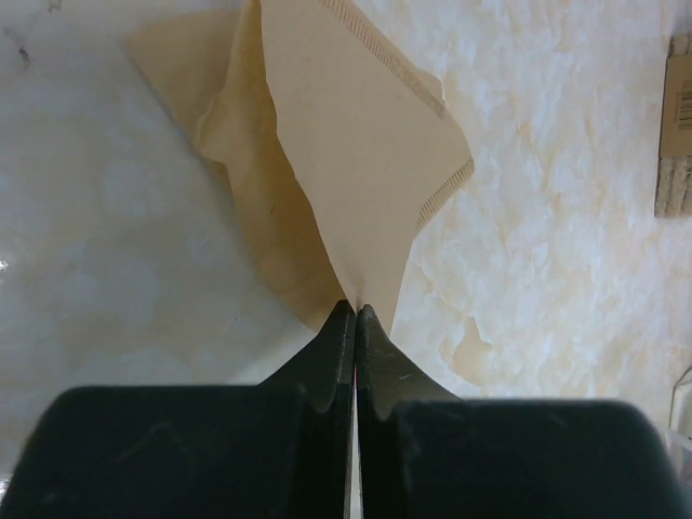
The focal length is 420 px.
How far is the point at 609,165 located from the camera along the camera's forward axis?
297mm

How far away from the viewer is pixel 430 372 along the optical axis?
21.1 cm

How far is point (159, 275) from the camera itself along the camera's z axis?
0.130 metres

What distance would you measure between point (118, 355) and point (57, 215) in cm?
4.4

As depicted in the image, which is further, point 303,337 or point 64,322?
point 303,337

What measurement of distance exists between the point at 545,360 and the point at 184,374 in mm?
231

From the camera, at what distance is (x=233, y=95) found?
0.134 metres

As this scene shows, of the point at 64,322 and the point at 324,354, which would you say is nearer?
the point at 324,354

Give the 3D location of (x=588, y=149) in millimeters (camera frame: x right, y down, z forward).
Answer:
(157, -73, 276)

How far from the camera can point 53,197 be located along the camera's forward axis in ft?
0.368

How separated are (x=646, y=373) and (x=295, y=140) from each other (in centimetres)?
41.0

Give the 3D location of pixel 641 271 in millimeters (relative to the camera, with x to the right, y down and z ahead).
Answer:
(247, 10, 355)

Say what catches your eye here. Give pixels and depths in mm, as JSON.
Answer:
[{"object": "table", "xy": [562, 217], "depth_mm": 267}, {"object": "filter", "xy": [346, 162], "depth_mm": 164}]

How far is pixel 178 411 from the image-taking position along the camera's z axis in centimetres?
3.2

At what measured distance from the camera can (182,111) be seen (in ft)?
0.416

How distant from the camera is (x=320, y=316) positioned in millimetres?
164

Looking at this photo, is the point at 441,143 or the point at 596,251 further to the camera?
the point at 596,251

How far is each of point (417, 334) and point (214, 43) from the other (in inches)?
5.74
